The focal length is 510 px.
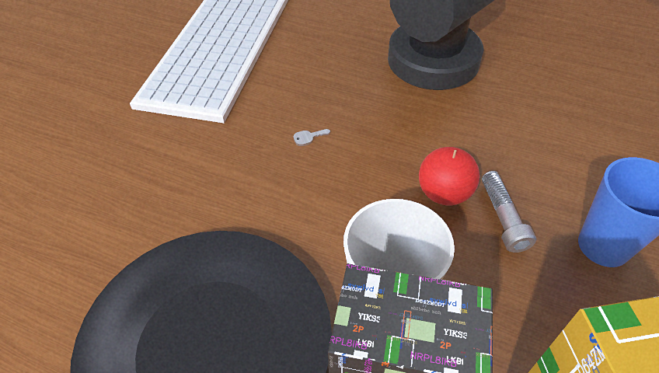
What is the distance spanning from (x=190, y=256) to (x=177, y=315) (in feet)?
0.193

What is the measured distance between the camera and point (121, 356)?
17.79 inches

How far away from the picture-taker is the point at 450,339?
289mm

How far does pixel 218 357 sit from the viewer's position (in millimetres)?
454

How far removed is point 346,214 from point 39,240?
332 mm

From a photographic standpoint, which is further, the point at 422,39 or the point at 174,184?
the point at 422,39

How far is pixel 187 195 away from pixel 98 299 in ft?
0.504

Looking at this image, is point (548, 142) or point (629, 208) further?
point (548, 142)

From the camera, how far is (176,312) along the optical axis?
1.582 ft

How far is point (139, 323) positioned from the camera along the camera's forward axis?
0.474 meters

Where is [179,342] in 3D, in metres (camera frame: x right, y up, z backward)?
(-0.138, -0.143, -0.464)

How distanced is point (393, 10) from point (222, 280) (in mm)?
403

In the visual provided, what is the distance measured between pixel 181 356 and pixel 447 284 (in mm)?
268

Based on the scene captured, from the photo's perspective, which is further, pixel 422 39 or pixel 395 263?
pixel 422 39

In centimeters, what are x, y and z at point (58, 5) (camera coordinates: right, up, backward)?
(-45.3, 30.4, -84.5)

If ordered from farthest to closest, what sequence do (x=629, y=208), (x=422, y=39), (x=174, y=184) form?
1. (x=422, y=39)
2. (x=174, y=184)
3. (x=629, y=208)

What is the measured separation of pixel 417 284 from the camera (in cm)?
31.1

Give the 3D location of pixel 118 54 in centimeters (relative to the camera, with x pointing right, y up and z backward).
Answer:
(-31.5, 19.8, -75.5)

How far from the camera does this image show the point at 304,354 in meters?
0.445

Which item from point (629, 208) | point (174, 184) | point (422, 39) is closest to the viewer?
point (629, 208)

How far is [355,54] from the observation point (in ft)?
2.447

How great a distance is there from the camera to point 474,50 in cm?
69.0

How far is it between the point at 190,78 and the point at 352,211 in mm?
306
